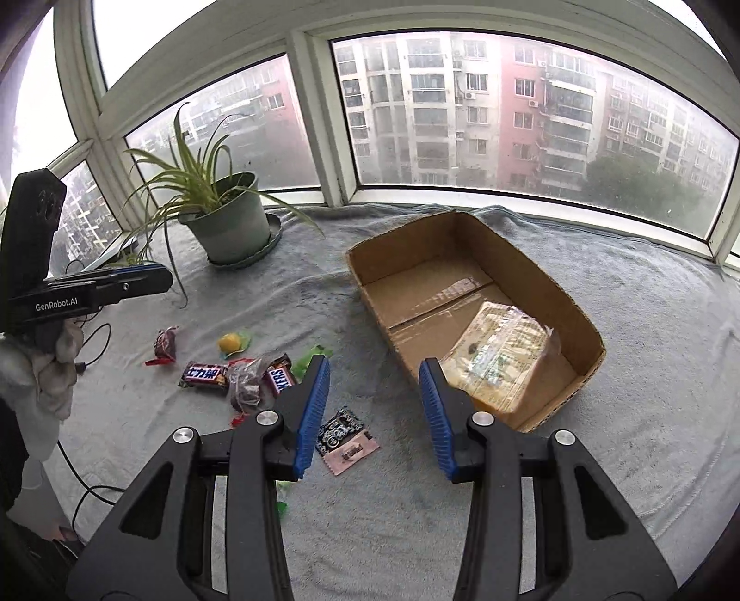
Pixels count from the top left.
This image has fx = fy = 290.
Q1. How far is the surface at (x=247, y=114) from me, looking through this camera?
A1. around 429mm

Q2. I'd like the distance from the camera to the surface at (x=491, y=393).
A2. around 207mm

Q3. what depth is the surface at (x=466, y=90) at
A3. around 329mm

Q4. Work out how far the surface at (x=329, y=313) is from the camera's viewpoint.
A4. around 343mm

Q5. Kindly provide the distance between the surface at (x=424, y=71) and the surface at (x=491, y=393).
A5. around 425mm

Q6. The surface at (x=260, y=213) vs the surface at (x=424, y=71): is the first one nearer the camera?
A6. nope

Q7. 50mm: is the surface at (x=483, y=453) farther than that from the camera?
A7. yep

